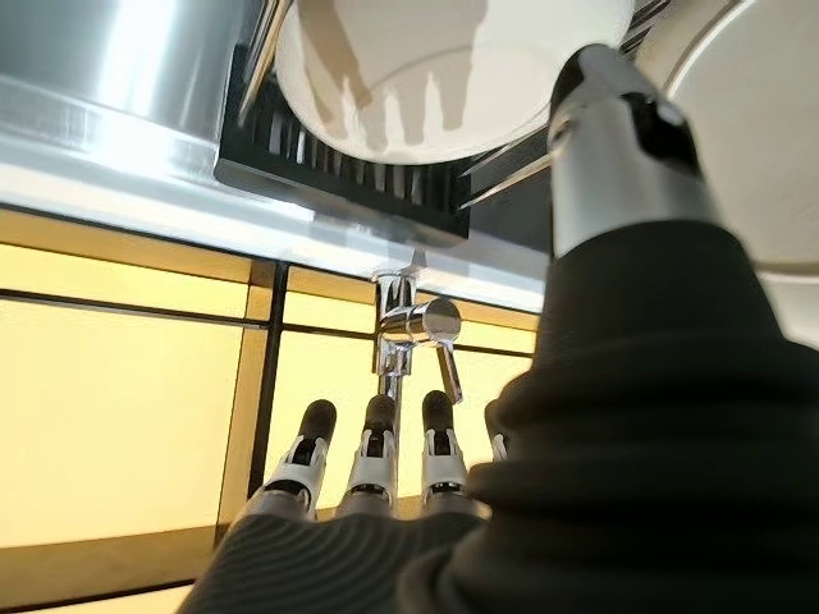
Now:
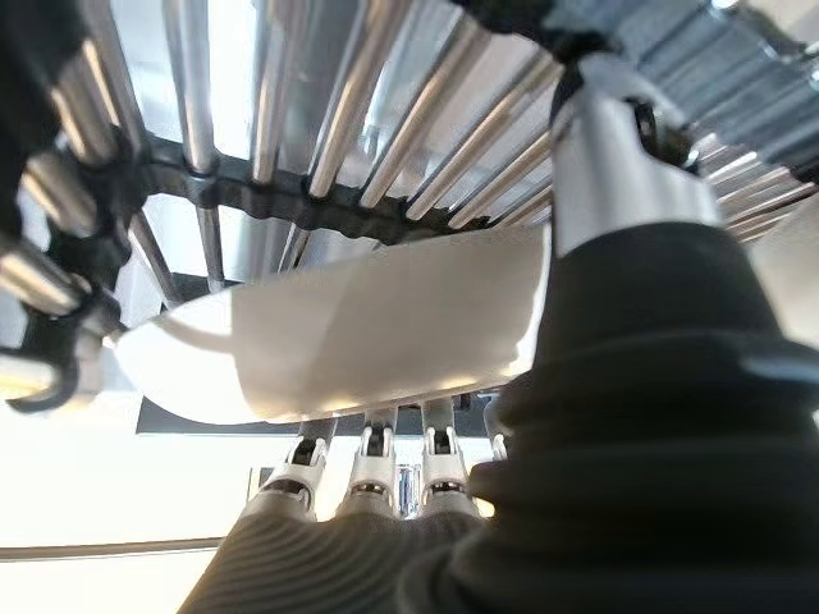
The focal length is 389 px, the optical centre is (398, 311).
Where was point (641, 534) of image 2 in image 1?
on the gripper
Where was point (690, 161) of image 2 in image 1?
on the gripper
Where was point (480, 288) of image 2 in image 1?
out of view
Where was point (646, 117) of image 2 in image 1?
on the gripper
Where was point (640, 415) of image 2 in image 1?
on the gripper
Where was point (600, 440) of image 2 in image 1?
on the gripper
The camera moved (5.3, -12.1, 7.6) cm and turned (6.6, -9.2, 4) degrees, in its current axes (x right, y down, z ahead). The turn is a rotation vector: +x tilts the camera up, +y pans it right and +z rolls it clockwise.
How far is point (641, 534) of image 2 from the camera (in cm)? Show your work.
In image 1: it moves with the camera, so can't triangulate
Estimated depth ~ 4.2 cm
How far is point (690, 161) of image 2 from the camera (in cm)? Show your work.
In image 1: it moves with the camera, so can't triangulate
Estimated depth ~ 6.0 cm
